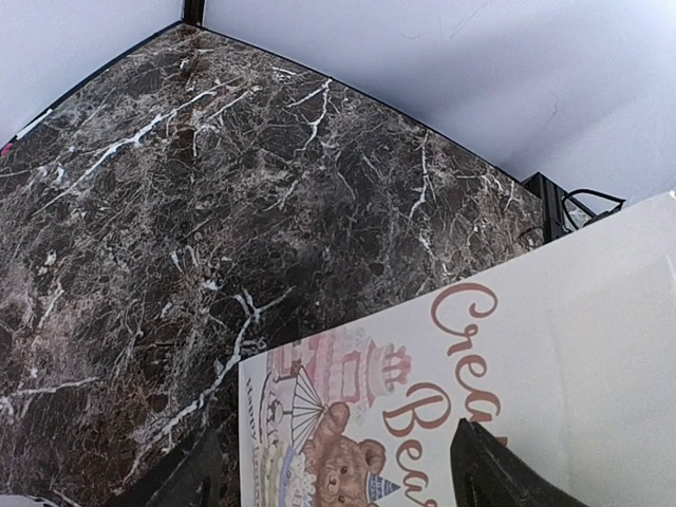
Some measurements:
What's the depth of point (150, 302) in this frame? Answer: 0.290 metres.
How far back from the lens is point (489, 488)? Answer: 0.067 metres.
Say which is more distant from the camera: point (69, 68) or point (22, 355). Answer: Point (69, 68).
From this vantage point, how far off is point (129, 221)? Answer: 0.319 metres.
